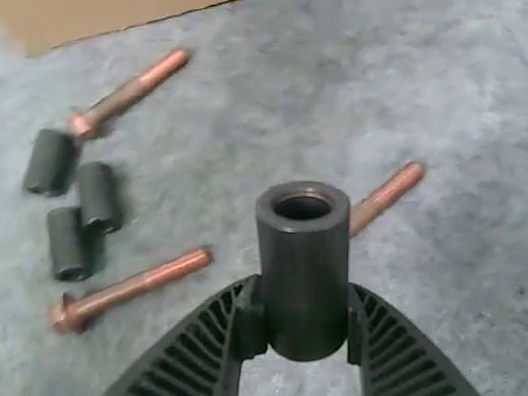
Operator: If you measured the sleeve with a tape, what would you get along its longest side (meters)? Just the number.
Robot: 0.042
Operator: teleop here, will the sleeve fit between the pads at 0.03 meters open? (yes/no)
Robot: Yes.
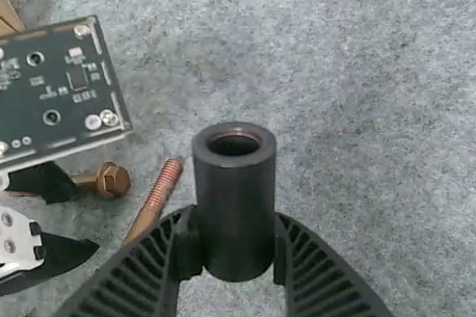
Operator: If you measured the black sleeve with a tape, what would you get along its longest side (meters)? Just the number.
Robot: 0.043
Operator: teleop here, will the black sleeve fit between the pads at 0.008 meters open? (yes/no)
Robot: No.
